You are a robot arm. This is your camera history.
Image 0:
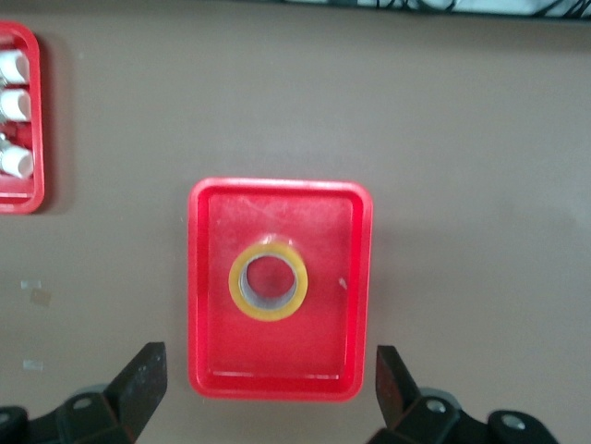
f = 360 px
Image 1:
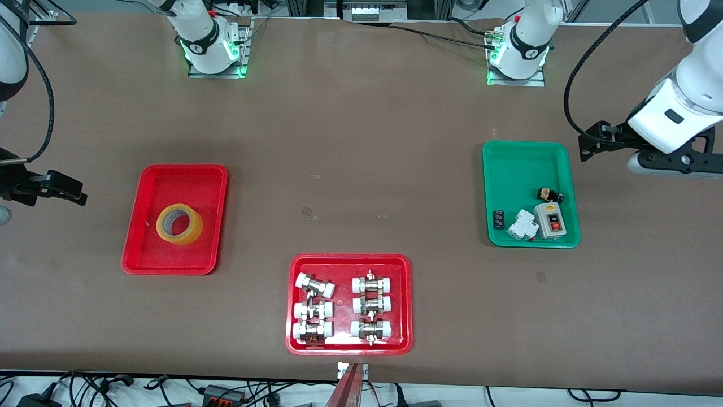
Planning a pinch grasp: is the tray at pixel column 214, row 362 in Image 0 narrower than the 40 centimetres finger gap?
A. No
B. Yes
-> B.
